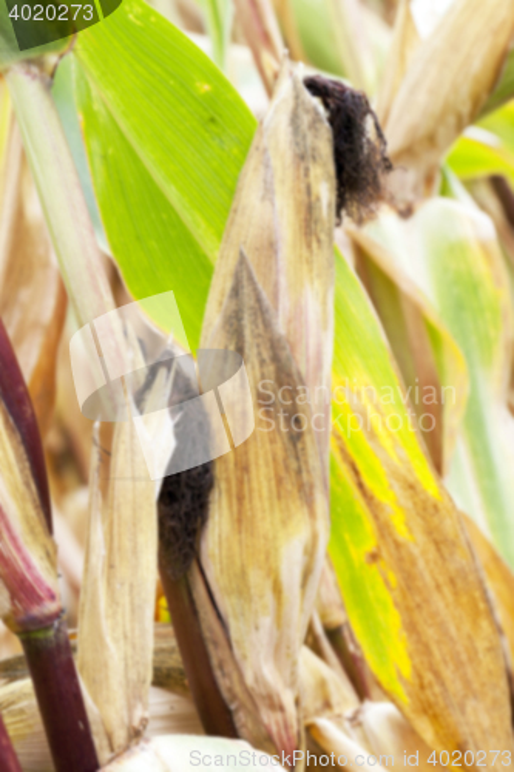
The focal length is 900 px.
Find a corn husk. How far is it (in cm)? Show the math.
Position in the image: (266, 518)
Edges: (243, 253), (280, 749)
Size in pixels = √((280 - 243)² + (749 - 253)²) = 497 px
True size ≈ 18.0 cm
Depth = focal length × true size / size in pixels = 900 × 18.0 / 497 = 32.6 cm
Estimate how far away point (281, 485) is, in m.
0.32
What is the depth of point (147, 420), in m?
0.32
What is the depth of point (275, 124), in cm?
34.2
